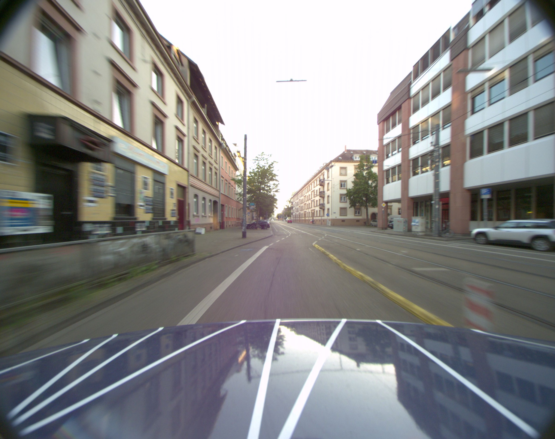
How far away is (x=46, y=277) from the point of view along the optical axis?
3107mm

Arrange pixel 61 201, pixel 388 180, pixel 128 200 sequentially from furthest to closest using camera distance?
pixel 388 180, pixel 128 200, pixel 61 201

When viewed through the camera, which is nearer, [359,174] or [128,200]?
[128,200]

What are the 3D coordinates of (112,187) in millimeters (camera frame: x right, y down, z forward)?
(-6814, -1400, 7986)

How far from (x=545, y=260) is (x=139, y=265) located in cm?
1493

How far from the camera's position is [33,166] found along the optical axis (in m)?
5.35

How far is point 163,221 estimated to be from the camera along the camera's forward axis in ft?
37.9

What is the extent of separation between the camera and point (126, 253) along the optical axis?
472 cm

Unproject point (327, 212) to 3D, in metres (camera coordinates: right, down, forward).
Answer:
(12.49, -2.38, 49.58)

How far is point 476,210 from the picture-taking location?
66.4ft

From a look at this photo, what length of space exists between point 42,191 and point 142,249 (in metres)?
3.61

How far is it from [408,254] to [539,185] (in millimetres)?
13113

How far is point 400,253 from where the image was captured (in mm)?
9040

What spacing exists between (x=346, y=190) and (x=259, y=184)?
2372 centimetres

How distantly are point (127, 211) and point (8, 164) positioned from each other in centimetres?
443

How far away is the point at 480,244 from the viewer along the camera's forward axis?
468 inches

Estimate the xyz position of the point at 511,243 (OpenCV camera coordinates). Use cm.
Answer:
(1241, 117, 1037)

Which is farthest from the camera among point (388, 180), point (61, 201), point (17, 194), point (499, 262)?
point (388, 180)

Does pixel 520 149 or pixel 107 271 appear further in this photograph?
pixel 520 149

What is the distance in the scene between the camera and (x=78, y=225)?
6.53 m

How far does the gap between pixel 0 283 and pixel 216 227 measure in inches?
897

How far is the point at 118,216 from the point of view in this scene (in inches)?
340

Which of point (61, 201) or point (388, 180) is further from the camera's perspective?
point (388, 180)
